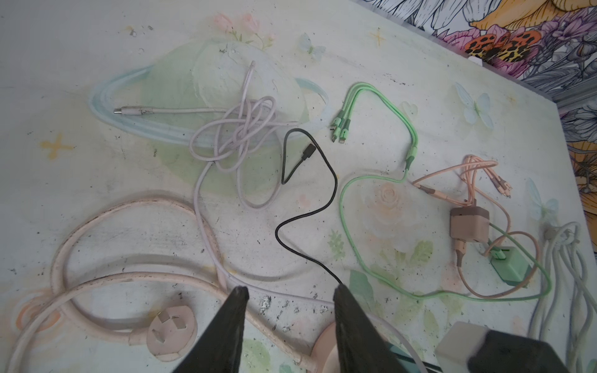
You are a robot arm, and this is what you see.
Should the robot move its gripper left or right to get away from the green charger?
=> Left.
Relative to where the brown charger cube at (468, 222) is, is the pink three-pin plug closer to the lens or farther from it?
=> Closer.
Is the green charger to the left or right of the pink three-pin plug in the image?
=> Right.
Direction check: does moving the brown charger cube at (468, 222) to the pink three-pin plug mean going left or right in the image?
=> Left.
